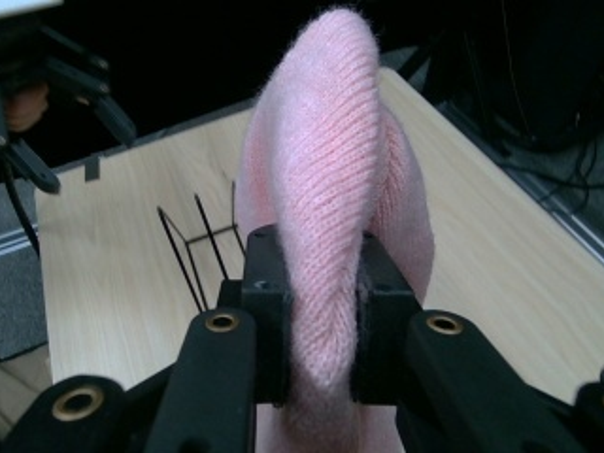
Does the spot at (x=540, y=212) lie beyond 100cm of the camera? Write 1 for yes and 0 for no. 0
I'm checking: the knit further than 4cm from the camera? Write 1 for yes and 0 for no. (Use 'skip' if it's out of view.) 1
If I drew a straight line from the spot at (x=310, y=121) to the spot at (x=102, y=293), how long would it be (centimetres)? approximately 46.3cm
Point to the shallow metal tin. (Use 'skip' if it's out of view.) skip
